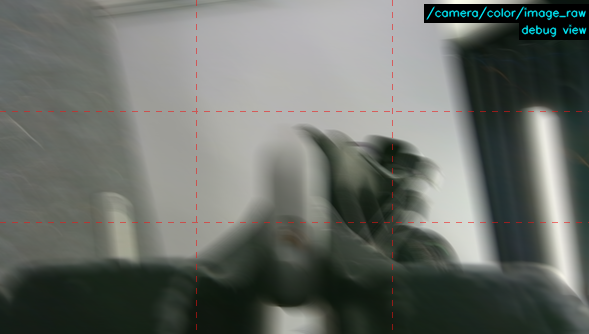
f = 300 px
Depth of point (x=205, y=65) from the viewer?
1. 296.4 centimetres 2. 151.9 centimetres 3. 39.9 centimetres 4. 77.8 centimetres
4. 77.8 centimetres
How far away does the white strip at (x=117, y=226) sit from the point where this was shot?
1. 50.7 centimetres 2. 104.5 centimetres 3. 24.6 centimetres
1. 50.7 centimetres
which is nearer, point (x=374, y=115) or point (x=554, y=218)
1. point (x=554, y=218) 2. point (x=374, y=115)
2. point (x=374, y=115)
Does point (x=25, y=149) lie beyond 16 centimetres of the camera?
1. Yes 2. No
1. Yes
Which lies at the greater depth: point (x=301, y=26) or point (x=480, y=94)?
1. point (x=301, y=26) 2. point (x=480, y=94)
2. point (x=480, y=94)
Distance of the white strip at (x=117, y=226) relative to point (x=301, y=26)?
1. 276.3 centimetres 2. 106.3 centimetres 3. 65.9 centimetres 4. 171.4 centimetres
3. 65.9 centimetres
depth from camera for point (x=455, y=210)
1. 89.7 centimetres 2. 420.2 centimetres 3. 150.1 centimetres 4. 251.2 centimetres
1. 89.7 centimetres
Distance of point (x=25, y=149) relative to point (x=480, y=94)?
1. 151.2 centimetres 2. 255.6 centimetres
2. 255.6 centimetres
